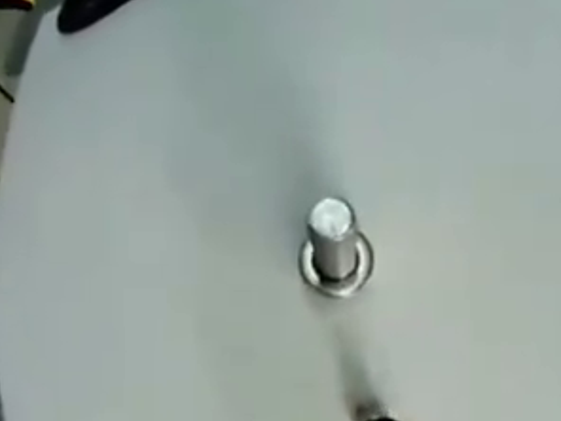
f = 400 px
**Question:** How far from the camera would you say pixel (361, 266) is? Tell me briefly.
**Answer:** About 187 millimeters from the camera.

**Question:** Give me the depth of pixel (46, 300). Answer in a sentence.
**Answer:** I'd say 229 millimeters.

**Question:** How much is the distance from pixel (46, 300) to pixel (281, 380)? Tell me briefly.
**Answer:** About 164 millimeters, straight-line.

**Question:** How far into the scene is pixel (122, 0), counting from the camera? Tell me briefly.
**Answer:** Roughly 342 millimeters from the viewpoint.

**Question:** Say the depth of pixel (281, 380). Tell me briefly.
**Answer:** Somewhere near 187 millimeters.

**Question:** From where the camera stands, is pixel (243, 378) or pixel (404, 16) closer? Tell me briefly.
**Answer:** Going with pixel (243, 378).

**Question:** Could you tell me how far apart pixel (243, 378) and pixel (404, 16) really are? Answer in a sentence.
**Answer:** I'd say 279 millimeters.

